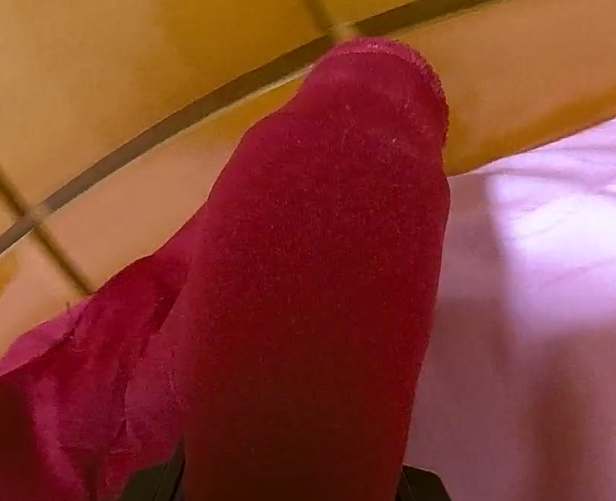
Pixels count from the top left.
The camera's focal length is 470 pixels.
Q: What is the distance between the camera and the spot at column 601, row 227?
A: Approximately 0.233 m.
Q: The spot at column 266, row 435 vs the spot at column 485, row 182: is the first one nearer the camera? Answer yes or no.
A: Yes.
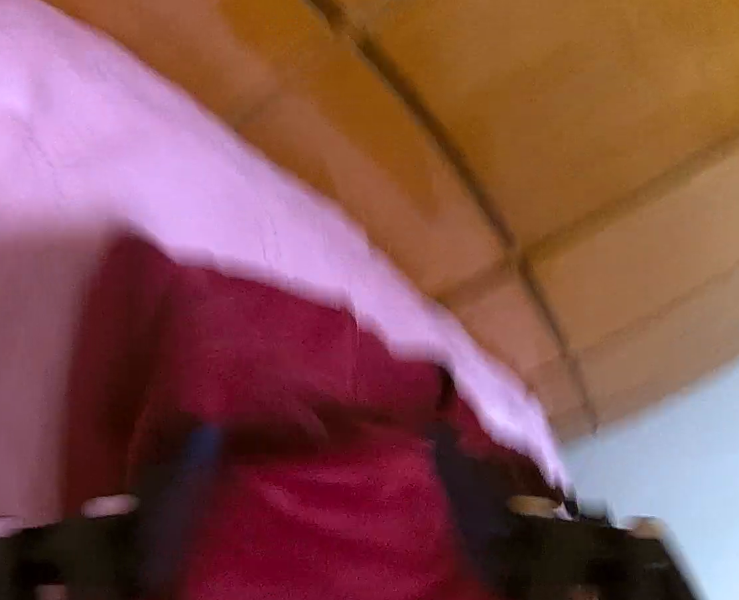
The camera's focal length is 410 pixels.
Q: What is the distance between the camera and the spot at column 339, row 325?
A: Approximately 0.281 m.
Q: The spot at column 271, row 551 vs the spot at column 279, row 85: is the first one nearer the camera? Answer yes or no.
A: Yes.
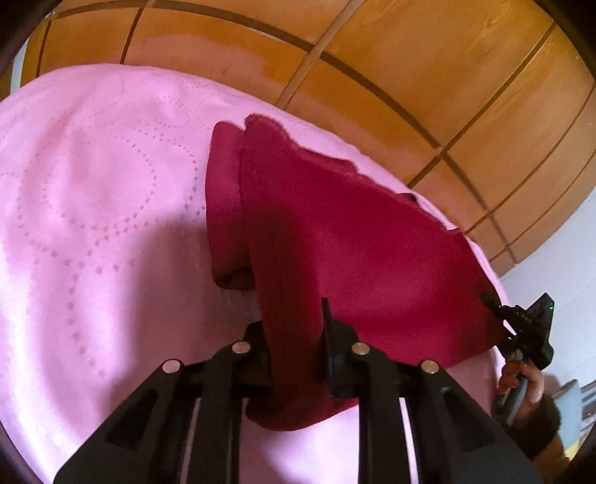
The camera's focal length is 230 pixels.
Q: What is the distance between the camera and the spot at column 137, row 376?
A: Approximately 0.073 m.
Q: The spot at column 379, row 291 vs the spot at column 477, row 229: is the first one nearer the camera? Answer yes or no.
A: Yes.
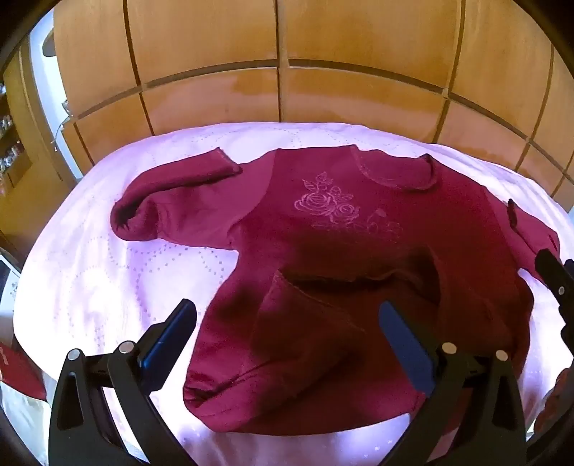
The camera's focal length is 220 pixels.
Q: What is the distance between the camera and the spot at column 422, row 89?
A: Approximately 0.374 m.
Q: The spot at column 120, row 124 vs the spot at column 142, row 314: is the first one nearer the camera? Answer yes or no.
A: No.
